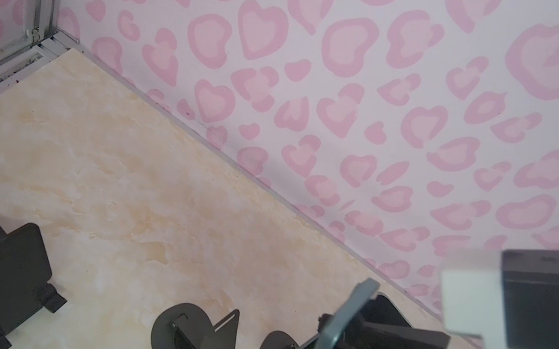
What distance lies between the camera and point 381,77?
0.486m

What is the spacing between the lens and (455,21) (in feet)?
1.451

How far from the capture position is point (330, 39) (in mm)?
464

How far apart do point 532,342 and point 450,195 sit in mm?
489

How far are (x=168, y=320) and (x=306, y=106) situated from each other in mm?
360

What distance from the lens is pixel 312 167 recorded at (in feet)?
1.916

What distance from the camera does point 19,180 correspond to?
0.310 meters

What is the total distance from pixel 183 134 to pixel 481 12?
0.419 metres

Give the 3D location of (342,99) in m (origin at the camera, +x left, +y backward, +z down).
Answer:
(-0.088, -0.508, -0.102)

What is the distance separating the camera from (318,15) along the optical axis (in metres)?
0.450

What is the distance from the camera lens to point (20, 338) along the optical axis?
0.236 m

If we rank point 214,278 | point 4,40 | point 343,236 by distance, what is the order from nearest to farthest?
point 214,278
point 4,40
point 343,236

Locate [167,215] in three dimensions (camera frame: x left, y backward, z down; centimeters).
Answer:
(15.9, -41.4, 5.4)

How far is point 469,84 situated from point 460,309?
416mm

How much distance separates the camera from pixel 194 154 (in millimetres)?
512

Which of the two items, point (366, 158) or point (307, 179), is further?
point (307, 179)

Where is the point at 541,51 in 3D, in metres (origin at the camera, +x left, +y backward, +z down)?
(-0.302, -0.452, -0.131)

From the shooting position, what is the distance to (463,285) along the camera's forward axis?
13.5 centimetres

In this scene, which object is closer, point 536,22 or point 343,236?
point 536,22

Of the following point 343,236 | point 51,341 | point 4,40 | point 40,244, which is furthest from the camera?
point 343,236

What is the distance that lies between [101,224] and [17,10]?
35.4 cm

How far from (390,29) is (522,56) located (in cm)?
15.7
